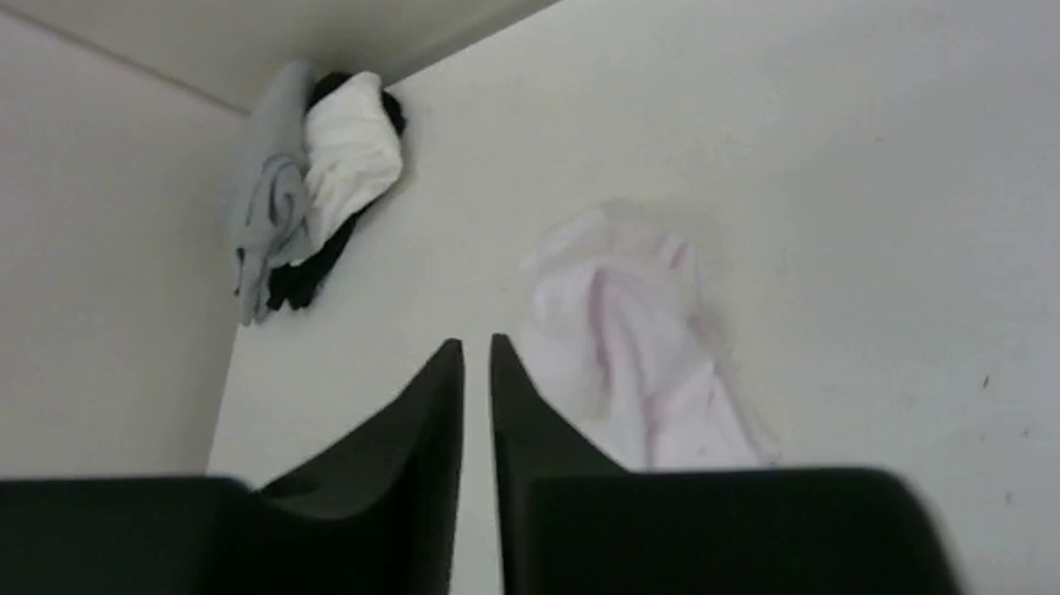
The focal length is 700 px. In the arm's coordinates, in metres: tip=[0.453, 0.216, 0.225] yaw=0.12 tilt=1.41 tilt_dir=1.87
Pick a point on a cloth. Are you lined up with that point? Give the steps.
Cloth: at (611, 352)
Spot straight below the gripper: (850, 459)
Error right in the picture ~ -0.108 m
Error up in the picture ~ 0.071 m
Picture right, in the arm's axes = (cos(yaw), sin(yaw)) = (cos(0.12), sin(0.12)) = (0.993, 0.120)
Picture up, in the arm's axes = (-sin(yaw), cos(yaw)) = (-0.120, 0.993)
Move = error right * picture right + error up * picture up = -0.108 * (0.993, 0.120) + 0.071 * (-0.120, 0.993) = (-0.116, 0.058) m
New position = tip + move = (0.453, 0.216) + (-0.116, 0.058) = (0.337, 0.274) m
Distance to move = sqrt((-0.116)**2 + 0.058**2) = 0.130 m
Lined up (within 0.02 m)? 0.130 >= 0.02, so no
